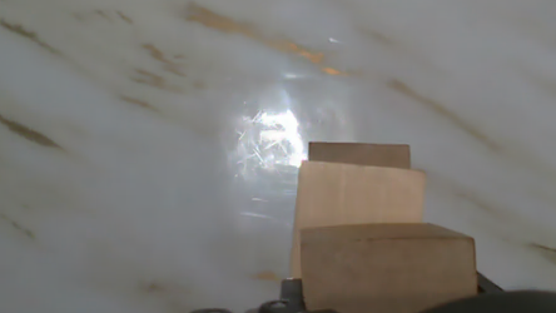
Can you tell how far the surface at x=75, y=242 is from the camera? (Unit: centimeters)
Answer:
38.3 centimetres
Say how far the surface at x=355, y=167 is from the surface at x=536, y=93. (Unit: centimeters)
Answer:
18.7 centimetres
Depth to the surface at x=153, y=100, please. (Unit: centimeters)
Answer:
39.2 centimetres
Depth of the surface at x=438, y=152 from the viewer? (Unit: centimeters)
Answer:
37.7 centimetres
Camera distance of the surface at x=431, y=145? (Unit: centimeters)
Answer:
37.8 centimetres
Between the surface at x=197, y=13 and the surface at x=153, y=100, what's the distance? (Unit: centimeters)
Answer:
6.9 centimetres
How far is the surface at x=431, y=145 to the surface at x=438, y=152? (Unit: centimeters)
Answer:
0.6 centimetres
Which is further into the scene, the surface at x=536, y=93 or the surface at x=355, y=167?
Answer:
the surface at x=536, y=93
